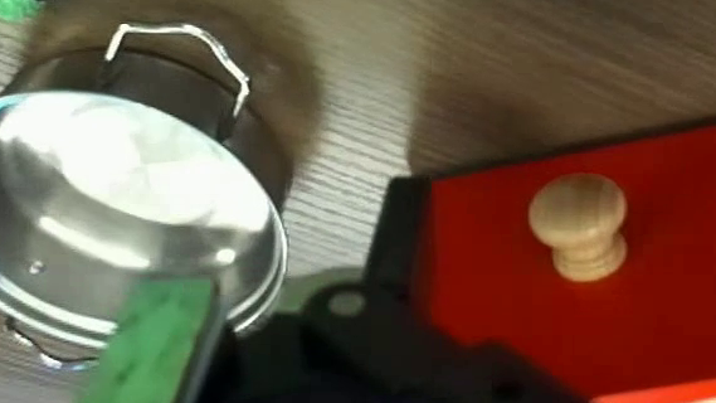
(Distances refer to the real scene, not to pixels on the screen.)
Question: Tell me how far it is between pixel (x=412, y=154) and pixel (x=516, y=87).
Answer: ~41 mm

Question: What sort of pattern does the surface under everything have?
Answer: It has a streaky, wood-grain pattern of fine lines.

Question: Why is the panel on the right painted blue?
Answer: It isn't blue; it's red.

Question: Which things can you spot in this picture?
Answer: There is a shiny metal pot, a red panel with a wooden knob, and black gripper parts with a green pad, all over a wood-grain surface.

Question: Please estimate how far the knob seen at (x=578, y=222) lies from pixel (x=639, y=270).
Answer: ~20 mm

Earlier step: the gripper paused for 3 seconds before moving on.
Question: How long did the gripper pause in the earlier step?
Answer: The gripper paused for 3 seconds.

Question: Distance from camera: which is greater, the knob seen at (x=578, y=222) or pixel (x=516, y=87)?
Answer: Pixel (x=516, y=87)

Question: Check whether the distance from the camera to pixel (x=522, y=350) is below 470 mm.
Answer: Yes

